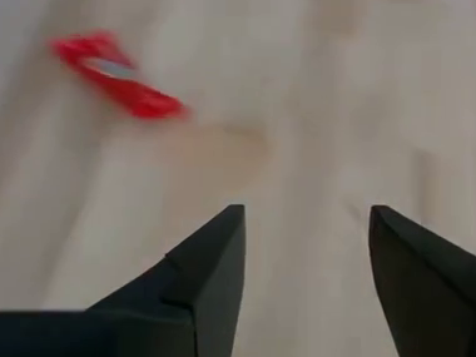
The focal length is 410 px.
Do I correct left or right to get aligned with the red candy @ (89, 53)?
Left!
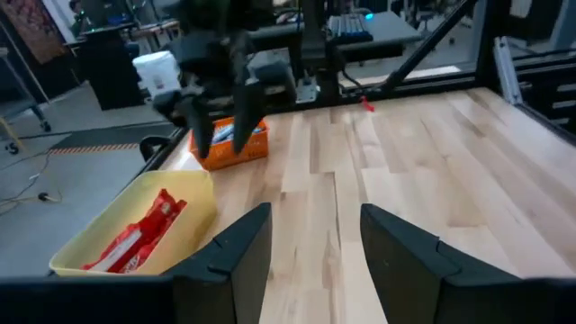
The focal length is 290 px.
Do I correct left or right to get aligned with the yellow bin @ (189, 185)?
Left!
